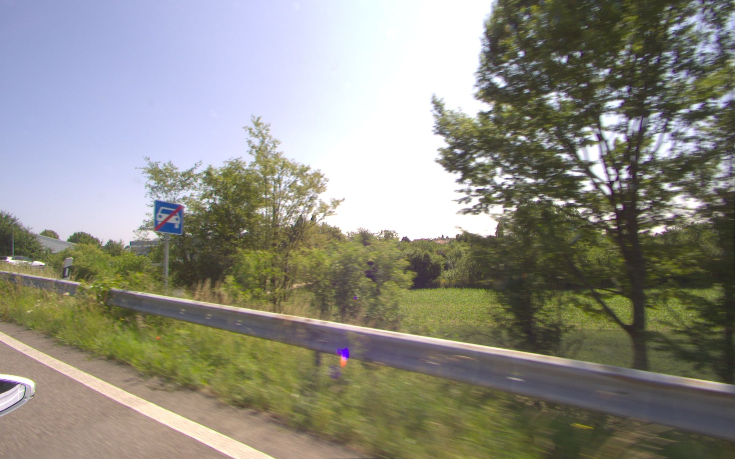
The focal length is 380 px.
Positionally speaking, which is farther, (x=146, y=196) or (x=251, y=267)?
(x=146, y=196)

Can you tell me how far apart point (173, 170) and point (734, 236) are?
16777 millimetres

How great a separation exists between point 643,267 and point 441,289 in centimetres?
4382

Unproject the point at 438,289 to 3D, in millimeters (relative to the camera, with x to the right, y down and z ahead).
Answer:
(9301, 6700, 49417)

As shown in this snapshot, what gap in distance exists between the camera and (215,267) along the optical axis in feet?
41.0

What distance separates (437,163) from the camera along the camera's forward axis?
879 cm

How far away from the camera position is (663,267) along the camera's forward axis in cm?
920

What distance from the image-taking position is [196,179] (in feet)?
51.1

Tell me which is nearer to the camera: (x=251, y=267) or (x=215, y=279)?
(x=251, y=267)

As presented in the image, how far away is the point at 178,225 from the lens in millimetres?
7477

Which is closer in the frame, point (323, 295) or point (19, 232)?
point (323, 295)

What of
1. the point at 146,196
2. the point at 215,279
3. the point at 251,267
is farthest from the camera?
the point at 146,196

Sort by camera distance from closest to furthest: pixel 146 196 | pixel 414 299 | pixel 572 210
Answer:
pixel 572 210 < pixel 146 196 < pixel 414 299

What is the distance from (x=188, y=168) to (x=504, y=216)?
13.2m

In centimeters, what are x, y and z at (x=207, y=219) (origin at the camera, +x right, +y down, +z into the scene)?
(-563, -57, 1320)

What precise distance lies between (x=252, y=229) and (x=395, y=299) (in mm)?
7110

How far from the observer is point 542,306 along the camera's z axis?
22.3 feet

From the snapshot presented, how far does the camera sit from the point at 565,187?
7305 mm

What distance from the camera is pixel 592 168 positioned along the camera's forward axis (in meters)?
6.33

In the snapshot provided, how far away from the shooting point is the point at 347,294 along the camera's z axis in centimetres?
974

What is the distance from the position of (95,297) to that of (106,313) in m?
0.68

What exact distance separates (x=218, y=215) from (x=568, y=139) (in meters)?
10.6

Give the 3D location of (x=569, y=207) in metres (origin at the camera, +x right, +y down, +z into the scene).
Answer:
(5.02, -0.70, 9.35)
